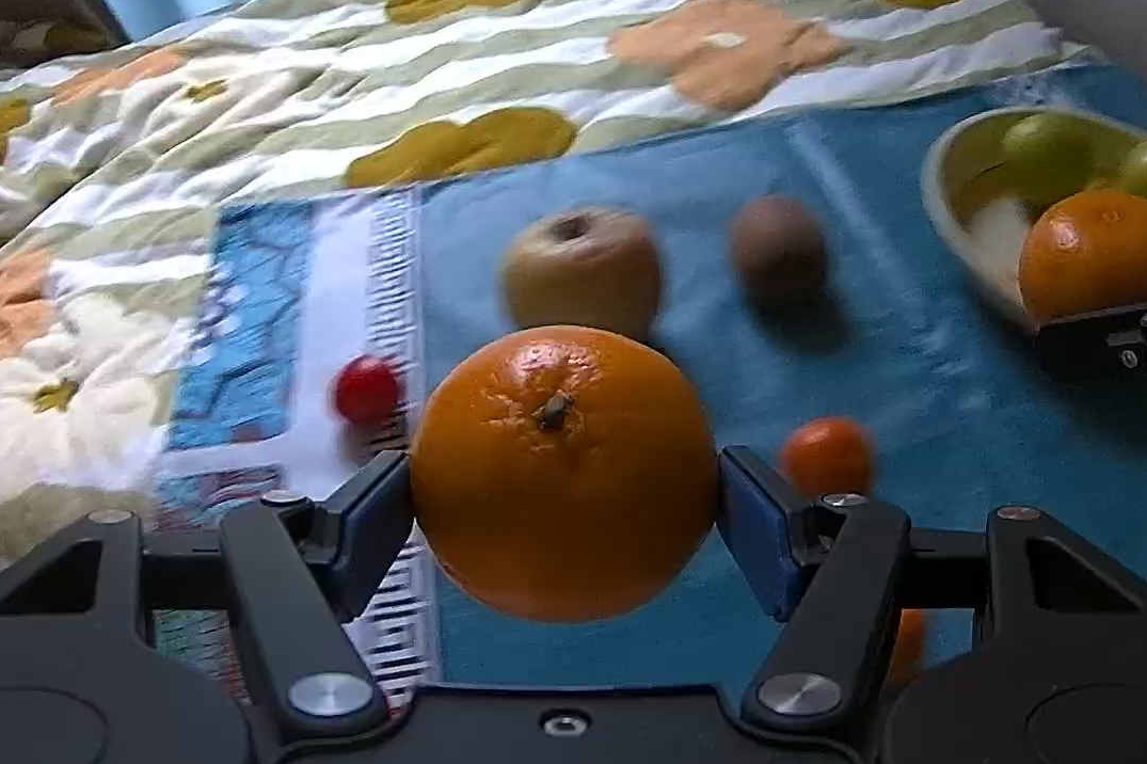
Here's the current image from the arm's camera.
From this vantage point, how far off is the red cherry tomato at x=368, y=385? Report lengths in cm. 33.2
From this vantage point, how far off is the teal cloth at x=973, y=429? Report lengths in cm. 29.3
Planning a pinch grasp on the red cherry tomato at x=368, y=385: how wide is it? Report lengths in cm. 3.0
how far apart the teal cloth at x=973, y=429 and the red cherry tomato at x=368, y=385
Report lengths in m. 0.255
